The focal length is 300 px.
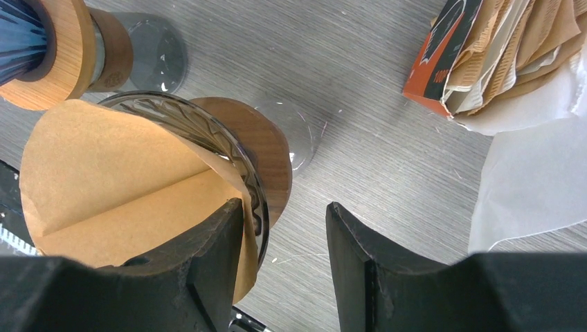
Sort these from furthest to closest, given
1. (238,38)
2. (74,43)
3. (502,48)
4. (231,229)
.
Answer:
(238,38), (74,43), (502,48), (231,229)

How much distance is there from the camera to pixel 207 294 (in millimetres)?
82

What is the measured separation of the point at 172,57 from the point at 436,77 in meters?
0.273

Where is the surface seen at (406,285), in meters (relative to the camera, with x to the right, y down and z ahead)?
(0.019, 0.019, 0.048)

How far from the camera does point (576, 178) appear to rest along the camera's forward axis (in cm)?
10.5

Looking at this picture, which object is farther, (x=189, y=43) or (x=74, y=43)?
(x=189, y=43)

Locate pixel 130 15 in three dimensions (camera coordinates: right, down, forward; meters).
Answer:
(-0.178, -0.172, 0.330)

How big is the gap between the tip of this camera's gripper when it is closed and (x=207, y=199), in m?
0.046

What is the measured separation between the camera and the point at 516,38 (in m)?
0.145

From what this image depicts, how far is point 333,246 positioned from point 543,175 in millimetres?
90

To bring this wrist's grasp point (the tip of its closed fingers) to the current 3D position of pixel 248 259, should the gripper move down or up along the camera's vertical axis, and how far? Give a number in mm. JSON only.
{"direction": "down", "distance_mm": 22}

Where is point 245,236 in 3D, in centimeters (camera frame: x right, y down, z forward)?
(-2.0, 3.0, 13.2)

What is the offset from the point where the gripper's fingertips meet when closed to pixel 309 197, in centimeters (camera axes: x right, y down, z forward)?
(2.5, 1.3, 18.7)

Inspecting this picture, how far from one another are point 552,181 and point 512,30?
0.256ft

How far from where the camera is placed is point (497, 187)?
0.477 ft

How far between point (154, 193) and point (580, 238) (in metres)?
0.376

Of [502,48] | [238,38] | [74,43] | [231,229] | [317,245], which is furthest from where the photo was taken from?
[317,245]

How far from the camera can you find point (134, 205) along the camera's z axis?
15.7 cm

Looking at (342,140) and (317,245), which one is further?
(317,245)

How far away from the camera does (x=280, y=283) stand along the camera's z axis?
0.376 m

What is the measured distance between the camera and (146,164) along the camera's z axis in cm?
15.0

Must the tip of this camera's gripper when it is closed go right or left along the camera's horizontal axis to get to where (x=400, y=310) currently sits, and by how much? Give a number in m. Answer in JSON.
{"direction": "right", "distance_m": 0.024}

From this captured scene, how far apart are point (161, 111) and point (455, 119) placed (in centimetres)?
15.8

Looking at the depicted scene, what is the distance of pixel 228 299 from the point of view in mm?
111

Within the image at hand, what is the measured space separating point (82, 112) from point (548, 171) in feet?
0.617

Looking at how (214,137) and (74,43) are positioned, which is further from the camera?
(74,43)

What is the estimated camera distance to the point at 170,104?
12.7 centimetres
